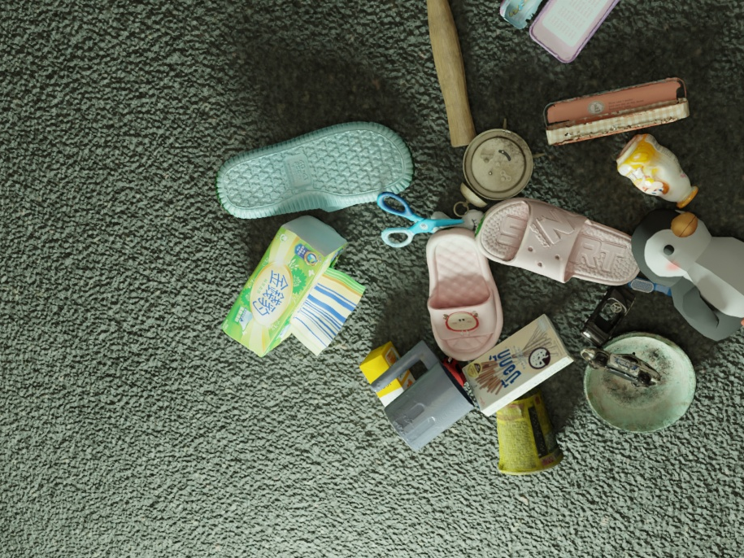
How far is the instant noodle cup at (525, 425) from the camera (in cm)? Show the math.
Opposite edges: (518, 398), (543, 470)
True size across the line of sight ≈ 11.3 cm
Apparent size = √((543 − 518)² + (470 − 398)²) = 76 px
Focal length ≈ 750 px
Depth = focal length × true size / apparent size = 750 × 11.3 / 76 = 111.5 cm
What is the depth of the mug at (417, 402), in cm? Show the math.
Opposite edges: (395, 362), (445, 430)
True size across the line of sight ≈ 12.0 cm
Apparent size = √((445 − 395)² + (430 − 362)²) = 84 px
Depth = focal length × true size / apparent size = 750 × 12.0 / 84 = 107.1 cm
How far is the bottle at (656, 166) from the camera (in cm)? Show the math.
Opposite edges: (626, 143), (692, 200)
True size across the line of sight ≈ 11.4 cm
Apparent size = √((692 − 626)² + (200 − 143)²) = 87 px
Depth = focal length × true size / apparent size = 750 × 11.4 / 87 = 98.3 cm
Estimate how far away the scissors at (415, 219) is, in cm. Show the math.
Opposite edges: (381, 193), (463, 224)
True size across the line of sight ≈ 12.1 cm
Apparent size = √((463 − 381)² + (224 − 193)²) = 88 px
Depth = focal length × true size / apparent size = 750 × 12.1 / 88 = 103.1 cm
